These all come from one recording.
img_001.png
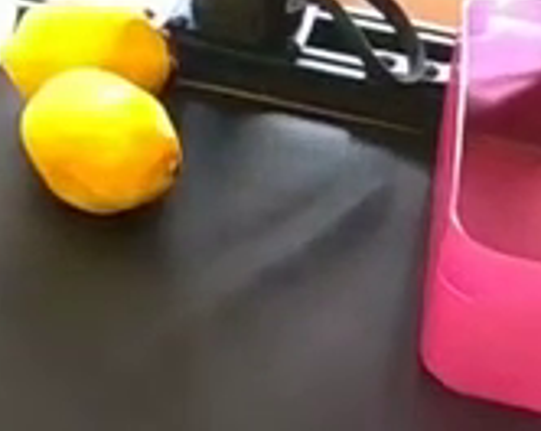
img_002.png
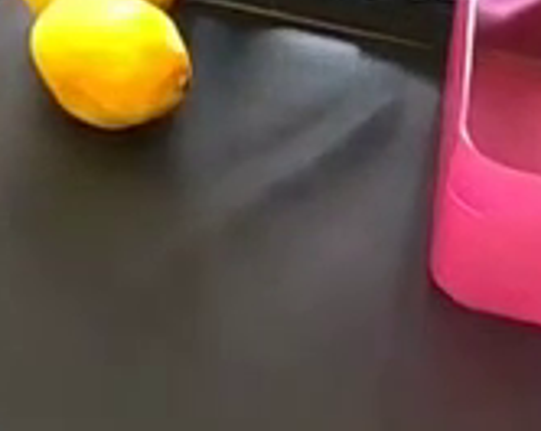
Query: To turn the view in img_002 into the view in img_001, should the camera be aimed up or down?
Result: up
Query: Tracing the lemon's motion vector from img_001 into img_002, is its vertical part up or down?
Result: up
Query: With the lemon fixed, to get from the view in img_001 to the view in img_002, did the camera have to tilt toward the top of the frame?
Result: no
